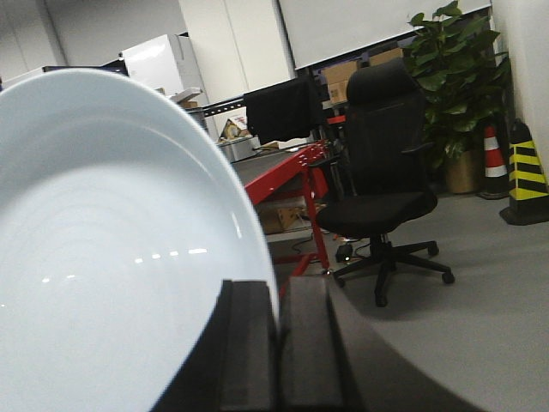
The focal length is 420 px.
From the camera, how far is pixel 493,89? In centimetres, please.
approx. 273 centimetres
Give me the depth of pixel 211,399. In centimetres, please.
approx. 7 centimetres
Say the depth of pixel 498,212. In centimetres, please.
approx. 276 centimetres
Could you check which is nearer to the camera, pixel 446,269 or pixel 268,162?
pixel 446,269
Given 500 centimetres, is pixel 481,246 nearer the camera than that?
yes
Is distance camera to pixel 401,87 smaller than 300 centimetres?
yes
